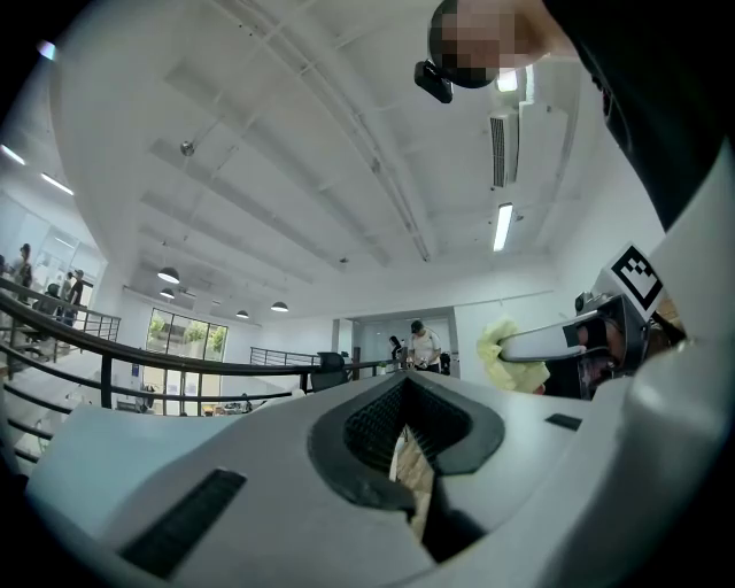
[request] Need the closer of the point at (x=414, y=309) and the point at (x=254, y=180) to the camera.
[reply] The point at (x=254, y=180).
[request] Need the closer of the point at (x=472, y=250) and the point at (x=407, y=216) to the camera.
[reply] The point at (x=407, y=216).
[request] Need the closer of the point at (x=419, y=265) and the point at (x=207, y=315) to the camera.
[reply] The point at (x=419, y=265).
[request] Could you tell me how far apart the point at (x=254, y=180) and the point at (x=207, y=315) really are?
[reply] Roughly 5.54 metres.
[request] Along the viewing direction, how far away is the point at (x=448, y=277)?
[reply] Roughly 3.84 metres.
